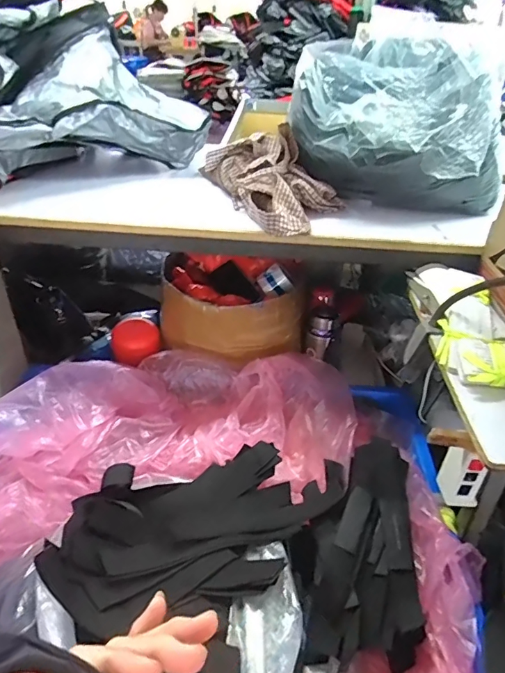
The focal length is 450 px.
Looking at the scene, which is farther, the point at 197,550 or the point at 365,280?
the point at 365,280

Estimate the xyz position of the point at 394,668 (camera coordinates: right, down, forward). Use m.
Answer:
(0.204, 0.477, 0.649)

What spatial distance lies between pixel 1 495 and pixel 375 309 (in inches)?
39.94

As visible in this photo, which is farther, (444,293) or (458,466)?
(444,293)

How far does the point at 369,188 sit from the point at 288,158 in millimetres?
166

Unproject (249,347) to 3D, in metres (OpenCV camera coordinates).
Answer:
(-0.006, 0.023, 0.970)

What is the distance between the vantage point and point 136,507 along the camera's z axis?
68.7cm

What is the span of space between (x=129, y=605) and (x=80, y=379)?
0.434 meters

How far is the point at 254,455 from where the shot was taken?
0.790m

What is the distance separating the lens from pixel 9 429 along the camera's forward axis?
0.773 meters

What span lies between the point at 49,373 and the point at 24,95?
510 mm

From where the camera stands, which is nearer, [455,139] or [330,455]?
[455,139]

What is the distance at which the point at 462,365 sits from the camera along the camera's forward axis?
589mm

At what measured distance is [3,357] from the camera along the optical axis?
34.06 inches

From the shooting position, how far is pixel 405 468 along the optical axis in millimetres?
795

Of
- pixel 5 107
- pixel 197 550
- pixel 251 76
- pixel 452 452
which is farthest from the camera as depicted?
pixel 251 76

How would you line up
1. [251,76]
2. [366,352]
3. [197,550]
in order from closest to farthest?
[197,550] < [366,352] < [251,76]

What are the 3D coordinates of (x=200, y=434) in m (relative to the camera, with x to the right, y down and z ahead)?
(-0.098, 0.186, 0.855)

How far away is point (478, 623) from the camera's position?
60.1 cm

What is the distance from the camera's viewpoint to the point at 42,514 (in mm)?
783

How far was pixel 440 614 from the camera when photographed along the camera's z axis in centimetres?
62.6

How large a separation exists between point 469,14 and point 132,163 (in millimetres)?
1714

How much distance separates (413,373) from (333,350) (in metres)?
0.445
